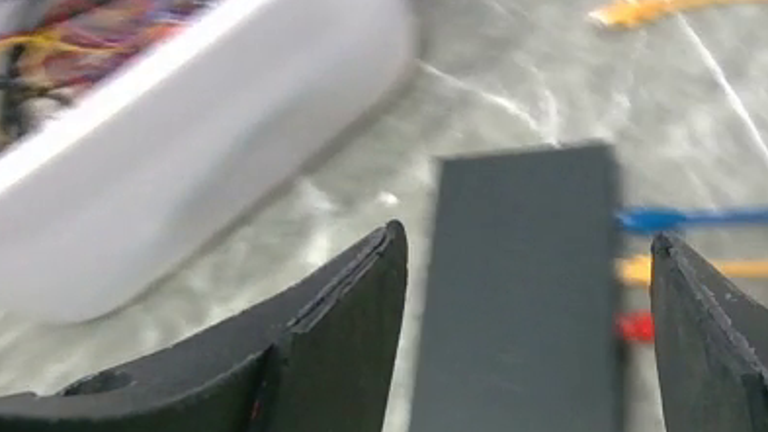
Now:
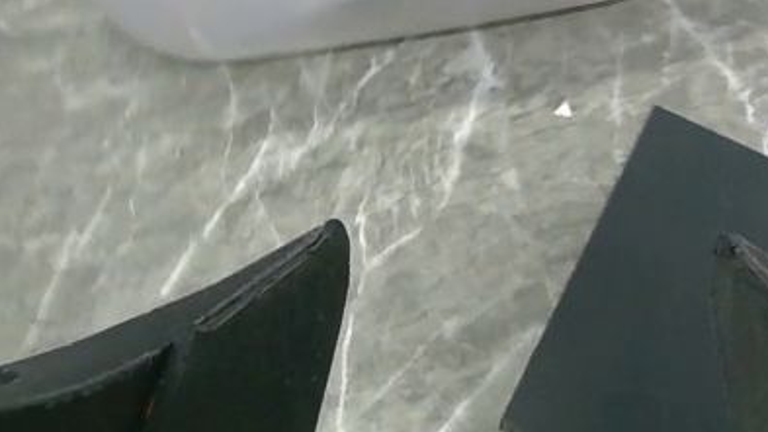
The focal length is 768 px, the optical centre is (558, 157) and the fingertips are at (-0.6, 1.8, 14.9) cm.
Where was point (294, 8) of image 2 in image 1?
[144, 238]
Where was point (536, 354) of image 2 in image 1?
[414, 389]
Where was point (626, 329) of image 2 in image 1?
[477, 335]
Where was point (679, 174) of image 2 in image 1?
[476, 200]
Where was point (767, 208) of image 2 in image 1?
[551, 188]
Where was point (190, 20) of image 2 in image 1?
[83, 284]
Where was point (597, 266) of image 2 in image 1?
[442, 302]
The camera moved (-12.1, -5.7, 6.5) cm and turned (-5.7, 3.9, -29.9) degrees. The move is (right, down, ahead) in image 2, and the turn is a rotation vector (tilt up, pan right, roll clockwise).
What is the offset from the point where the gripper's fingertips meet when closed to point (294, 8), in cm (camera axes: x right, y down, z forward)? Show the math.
In image 1: (144, 238)
Lens distortion: small
With the camera's turn undone = (144, 238) rotated by (5.7, -3.9, 29.9) degrees = (108, -75)
Disparity in x = 108 - 294 = -186 px
Pixels from centre = 108 - 558 = -450 px
Depth = (focal length × move right - pixels from centre × move ahead) / disparity = (768 × (-12.1) - (-450) × 6.5) / (-186) = (-9292.8 - (-2925)) / (-186) = -6367.8 / (-186) = 34.2 cm
Right of the camera = (x - centre x) × depth / focal length = (294 - 558) × 34.2 / 768 = -11.8 cm
Down from the camera = (y - centre y) × depth / focal length = (8 - 157) × 34.2 / 768 = -6.6 cm
Offset = (right, down, depth) - fingertips = (-11.8, -6.6, 34.2) - (-0.6, 1.8, 14.9) = (-11.2, -8.4, 19.3) cm
If I closed now, would that point be between the fingertips? no
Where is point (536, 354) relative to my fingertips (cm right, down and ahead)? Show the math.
In image 1: (414, 389)
Lens distortion: small
With the camera's turn undone = (414, 389) rotated by (5.7, -3.9, 29.9) degrees = (287, 200)
Disparity in x = 287 - 536 = -249 px
Pixels from centre = 287 - 558 = -271 px
Depth = (focal length × move right - pixels from centre × move ahead) / disparity = (768 × (-12.1) - (-271) × 6.5) / (-249) = (-9292.8 - (-1761.5)) / (-249) = -7531.3 / (-249) = 30.2 cm
Right of the camera = (x - centre x) × depth / focal length = (536 - 558) × 30.2 / 768 = -0.9 cm
Down from the camera = (y - centre y) × depth / focal length = (354 - 157) × 30.2 / 768 = 7.7 cm
Offset = (right, down, depth) - fingertips = (-0.9, 7.7, 30.2) - (-0.6, 1.8, 14.9) = (-0.3, 5.9, 15.3) cm
If I closed now, would that point be between the fingertips? no
